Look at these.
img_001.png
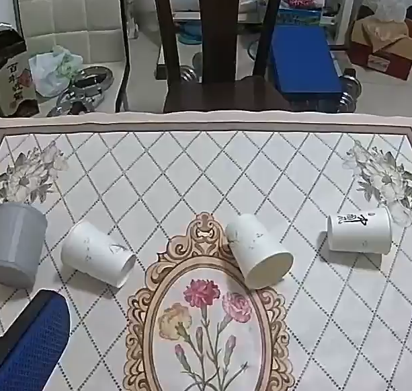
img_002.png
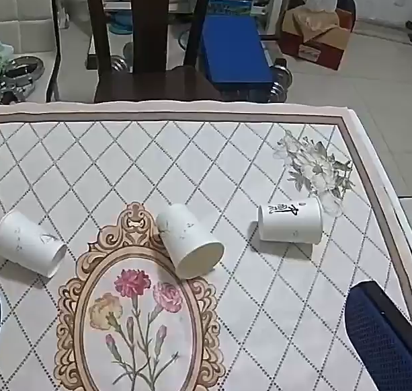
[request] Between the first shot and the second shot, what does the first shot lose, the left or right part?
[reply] right
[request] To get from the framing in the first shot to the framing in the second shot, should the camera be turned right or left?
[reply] right
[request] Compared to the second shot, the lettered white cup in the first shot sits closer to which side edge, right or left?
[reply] right
